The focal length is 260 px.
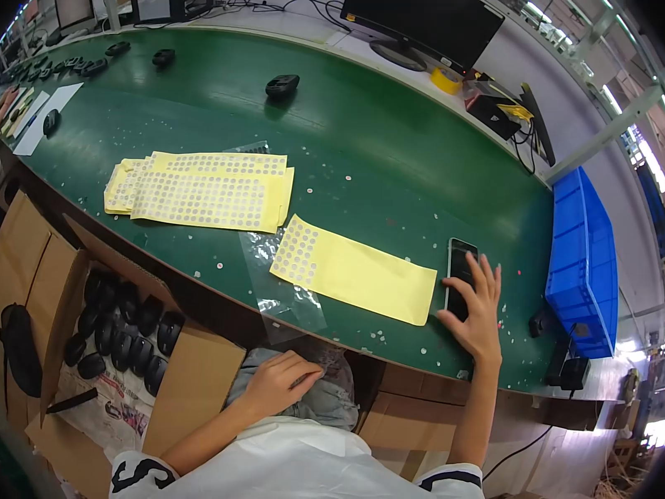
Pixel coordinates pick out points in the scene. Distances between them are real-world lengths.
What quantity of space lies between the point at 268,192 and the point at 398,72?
0.620m

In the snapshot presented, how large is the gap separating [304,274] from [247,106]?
375 mm

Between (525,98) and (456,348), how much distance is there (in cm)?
84.2

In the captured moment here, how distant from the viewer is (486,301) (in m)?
0.365

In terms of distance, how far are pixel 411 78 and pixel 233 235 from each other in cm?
72.2

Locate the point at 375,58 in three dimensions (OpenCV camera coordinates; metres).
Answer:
(0.142, -0.614, 0.642)

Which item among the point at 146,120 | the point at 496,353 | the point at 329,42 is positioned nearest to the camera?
the point at 496,353

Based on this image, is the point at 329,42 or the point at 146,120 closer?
the point at 146,120

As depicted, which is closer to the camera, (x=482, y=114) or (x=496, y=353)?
(x=496, y=353)

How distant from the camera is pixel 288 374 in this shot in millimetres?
342

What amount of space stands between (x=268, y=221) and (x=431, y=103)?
0.637m

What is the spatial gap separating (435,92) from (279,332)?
2.626ft

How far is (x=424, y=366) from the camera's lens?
0.358 metres

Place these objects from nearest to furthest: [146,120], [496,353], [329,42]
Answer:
[496,353]
[146,120]
[329,42]

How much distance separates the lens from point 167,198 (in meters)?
0.340

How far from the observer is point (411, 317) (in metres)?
0.368

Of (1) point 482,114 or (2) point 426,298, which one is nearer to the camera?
(2) point 426,298

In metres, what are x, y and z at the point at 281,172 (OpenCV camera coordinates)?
(-0.083, -0.126, 0.400)

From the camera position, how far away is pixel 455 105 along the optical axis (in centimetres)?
65.1

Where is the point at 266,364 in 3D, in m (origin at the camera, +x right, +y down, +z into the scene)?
(-0.102, 0.181, 0.362)

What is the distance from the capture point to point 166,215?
12.99 inches

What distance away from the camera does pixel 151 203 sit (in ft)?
1.053

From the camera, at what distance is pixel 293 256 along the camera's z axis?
36.2 cm
